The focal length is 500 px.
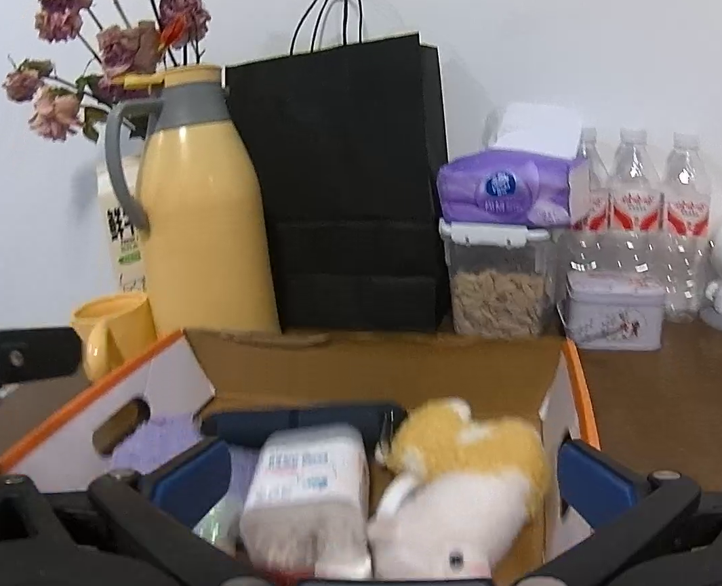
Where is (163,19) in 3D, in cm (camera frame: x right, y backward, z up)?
(-22.3, -47.1, 30.5)

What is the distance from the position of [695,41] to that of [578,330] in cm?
38.7

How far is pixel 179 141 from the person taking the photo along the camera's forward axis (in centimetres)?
45.4

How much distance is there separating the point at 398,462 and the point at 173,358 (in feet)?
0.74

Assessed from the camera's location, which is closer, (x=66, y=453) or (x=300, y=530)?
(x=300, y=530)

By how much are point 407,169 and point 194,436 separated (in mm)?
340

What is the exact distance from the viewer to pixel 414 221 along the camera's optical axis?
52.9cm

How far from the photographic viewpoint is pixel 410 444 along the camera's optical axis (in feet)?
0.94

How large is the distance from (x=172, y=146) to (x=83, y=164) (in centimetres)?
50.0

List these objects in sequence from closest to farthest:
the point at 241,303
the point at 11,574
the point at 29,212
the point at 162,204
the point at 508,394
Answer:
1. the point at 11,574
2. the point at 508,394
3. the point at 162,204
4. the point at 241,303
5. the point at 29,212

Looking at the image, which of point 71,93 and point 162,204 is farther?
point 71,93

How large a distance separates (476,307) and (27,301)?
102.3cm

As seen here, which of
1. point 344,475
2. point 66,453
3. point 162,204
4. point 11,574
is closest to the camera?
point 11,574

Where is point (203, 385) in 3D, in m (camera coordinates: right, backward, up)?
(-0.143, -0.436, -0.082)

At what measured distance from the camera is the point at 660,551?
0.208 feet

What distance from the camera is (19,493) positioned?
7.0cm

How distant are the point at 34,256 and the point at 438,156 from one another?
902mm

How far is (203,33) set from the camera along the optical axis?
49.6 cm

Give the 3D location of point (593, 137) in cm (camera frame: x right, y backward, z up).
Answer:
(26.1, -51.2, 18.1)

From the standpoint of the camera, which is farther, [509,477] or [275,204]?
[275,204]

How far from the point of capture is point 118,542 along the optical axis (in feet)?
0.23

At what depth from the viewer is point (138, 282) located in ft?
2.00

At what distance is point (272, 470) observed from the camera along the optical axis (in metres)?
0.27
